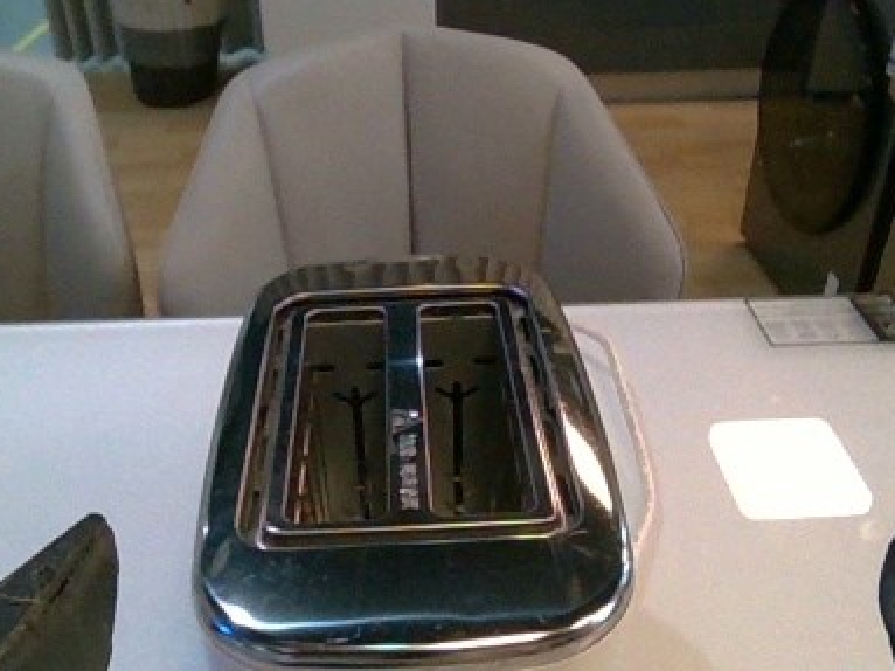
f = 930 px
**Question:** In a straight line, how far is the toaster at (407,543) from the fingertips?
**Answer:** 21 centimeters in a straight line.

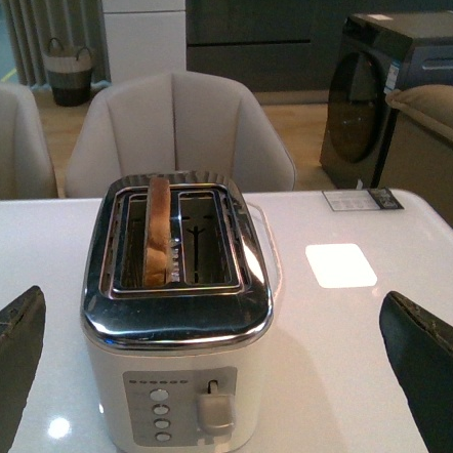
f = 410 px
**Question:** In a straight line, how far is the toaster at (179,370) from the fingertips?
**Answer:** 21 centimeters in a straight line.

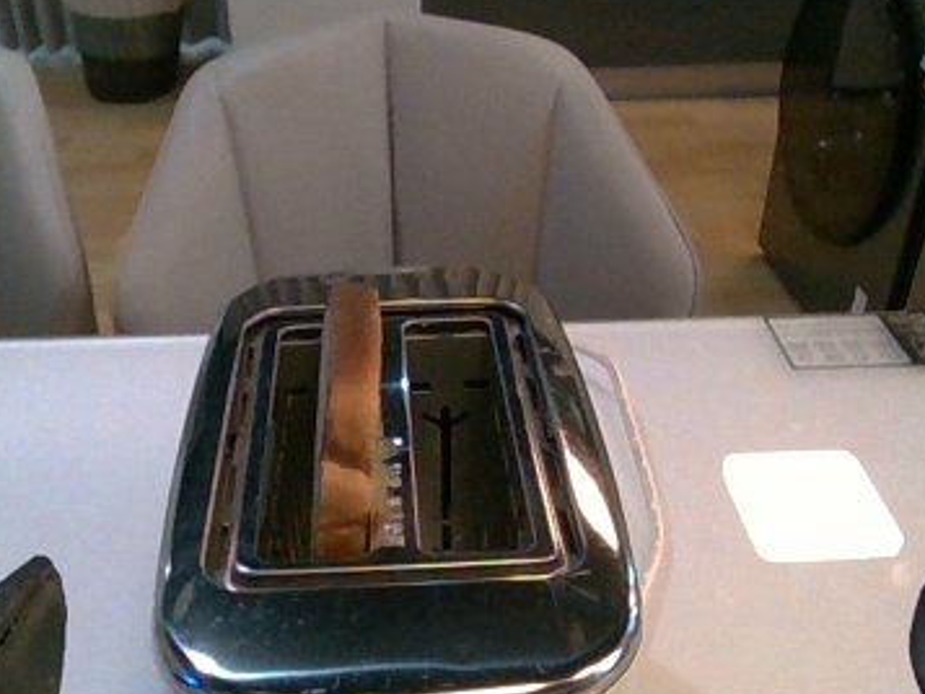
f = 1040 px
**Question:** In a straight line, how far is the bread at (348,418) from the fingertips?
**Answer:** 24 centimeters in a straight line.

